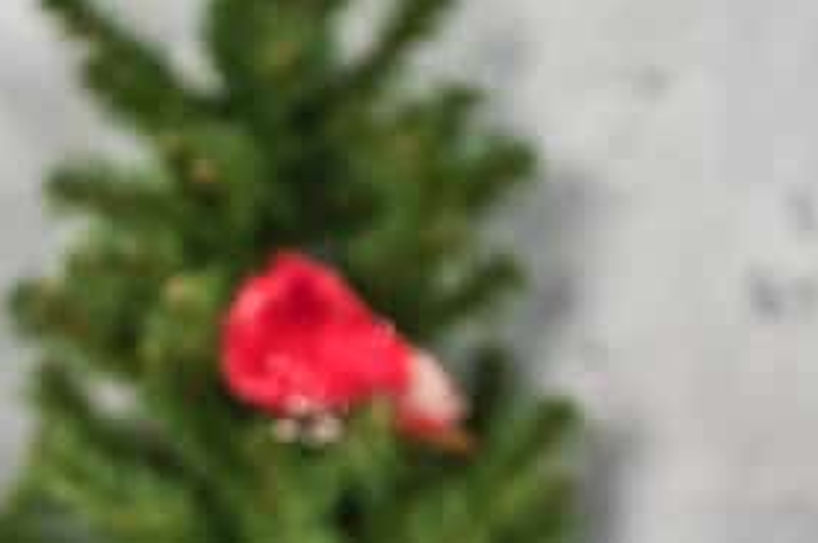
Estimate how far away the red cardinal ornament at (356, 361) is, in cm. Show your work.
Opposite edges: (254, 273), (447, 443)
True size ~ 8.7 cm
Size in pixels = sqrt((447 - 254)**2 + (443 - 273)**2) = 257 px
Focal length ~ 3070 px
Distance = focal length * true size / size in pixels = 3070 * 8.7 / 257 = 103.9 cm
